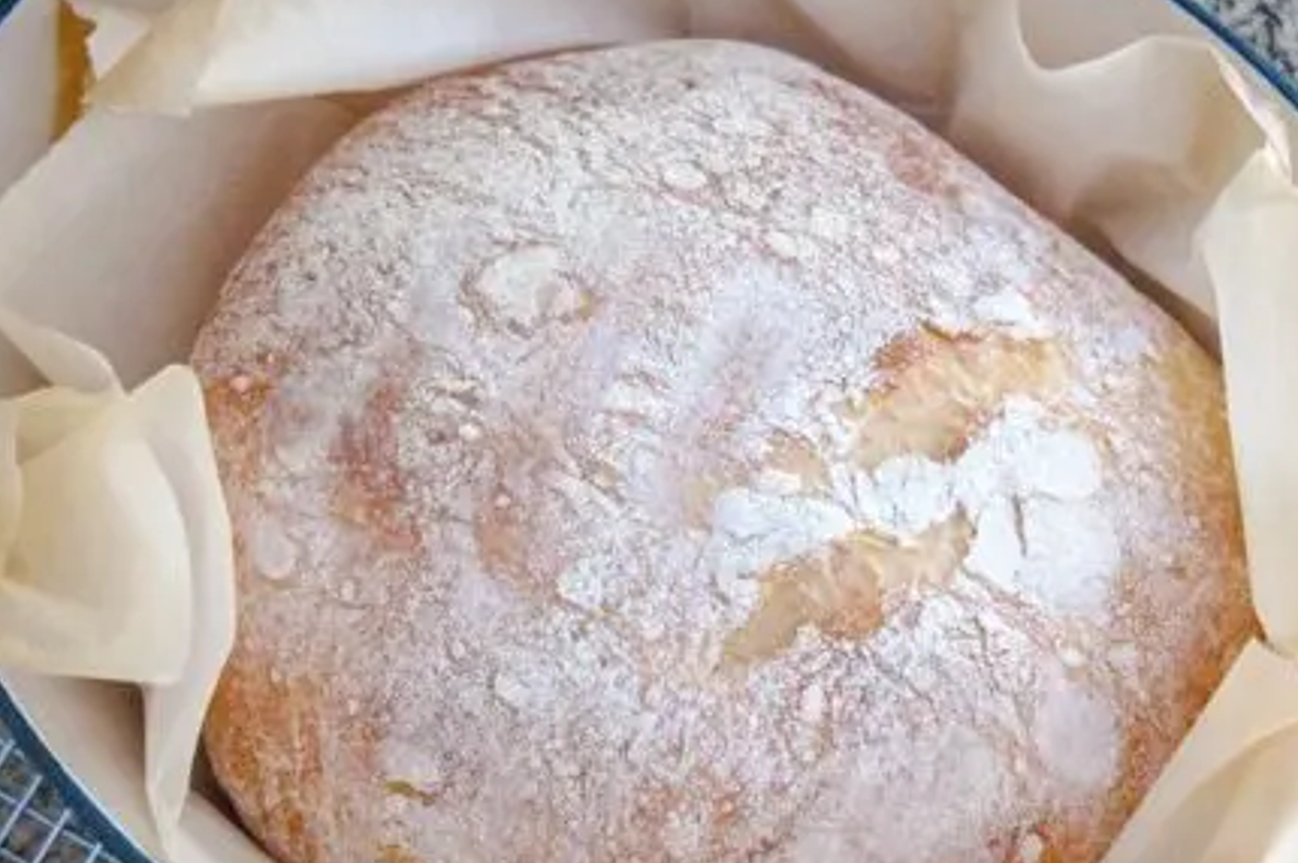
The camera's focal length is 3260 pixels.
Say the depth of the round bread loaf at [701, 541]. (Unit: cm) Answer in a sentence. It's 59.4 cm away.
